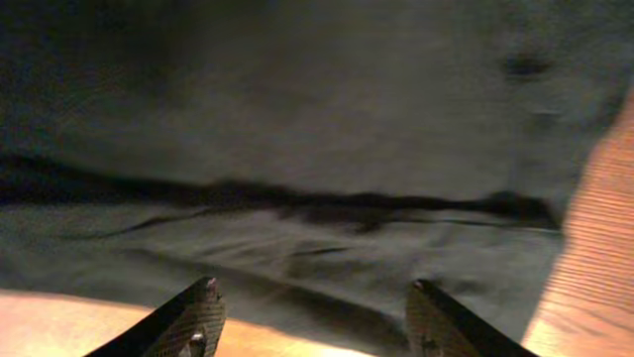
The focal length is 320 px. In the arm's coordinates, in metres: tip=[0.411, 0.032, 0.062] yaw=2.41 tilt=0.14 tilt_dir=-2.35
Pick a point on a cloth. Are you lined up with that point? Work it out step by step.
Cloth: pixel (322, 150)
Spot straight below the gripper: (313, 205)
Gap right in the picture: about 0.004 m
Gap up in the picture: about 0.029 m
Picture right, in the arm's axes = (cos(yaw), sin(yaw)) = (cos(2.41), sin(2.41)) = (-0.744, 0.668)
Picture up, in the arm's axes = (-sin(yaw), cos(yaw)) = (-0.668, -0.744)
Move = gap right * picture right + gap up * picture up = 0.004 * (-0.744, 0.668) + 0.029 * (-0.668, -0.744) = (-0.022, -0.019) m
Target = tip + move = (0.411, 0.032) + (-0.022, -0.019) = (0.389, 0.013) m
Distance to move = sqrt((-0.022)^2 + (-0.019)^2) = 0.029 m
Lined up (within 0.02 m)? 0.029 >= 0.02, so no
